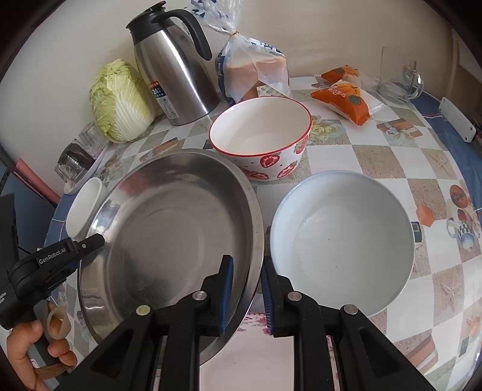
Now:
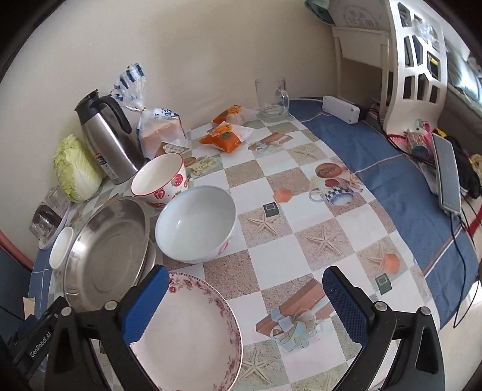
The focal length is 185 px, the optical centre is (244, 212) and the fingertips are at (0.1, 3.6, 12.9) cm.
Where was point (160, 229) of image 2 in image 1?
[278, 229]
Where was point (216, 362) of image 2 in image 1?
out of view
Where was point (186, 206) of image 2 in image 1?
[319, 197]
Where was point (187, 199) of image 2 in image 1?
[326, 186]
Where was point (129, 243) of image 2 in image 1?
[198, 230]
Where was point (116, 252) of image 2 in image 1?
[171, 240]
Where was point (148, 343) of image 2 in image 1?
out of view
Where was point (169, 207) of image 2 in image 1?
[297, 192]
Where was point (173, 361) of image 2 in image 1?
out of view
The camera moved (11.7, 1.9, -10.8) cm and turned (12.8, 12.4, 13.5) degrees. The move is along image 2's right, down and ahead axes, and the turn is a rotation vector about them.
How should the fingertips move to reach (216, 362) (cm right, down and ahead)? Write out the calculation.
Match in image 1: out of view, so can't triangulate
Depth by eye ≈ 15.5 cm
Right of the camera ≈ -3.1 cm
Down from the camera ≈ 17.0 cm
Offset = (right, down, depth) - fingertips = (-3.1, 17.0, 15.5) - (0.1, 3.6, 12.9) = (-3.2, 13.4, 2.6) cm
Is that point where the fingertips would close? no
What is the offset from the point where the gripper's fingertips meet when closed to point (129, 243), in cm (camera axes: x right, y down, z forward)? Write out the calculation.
Match in image 1: (198, 230)
Lens distortion: too large to triangulate
Depth by eye ≈ 25.9 cm
Right of the camera ≈ -18.9 cm
Down from the camera ≈ 5.1 cm
Offset = (right, down, depth) - fingertips = (-18.9, 5.1, 25.9) - (0.1, 3.6, 12.9) = (-19.0, 1.5, 13.0) cm
Is that point where the fingertips would close? no
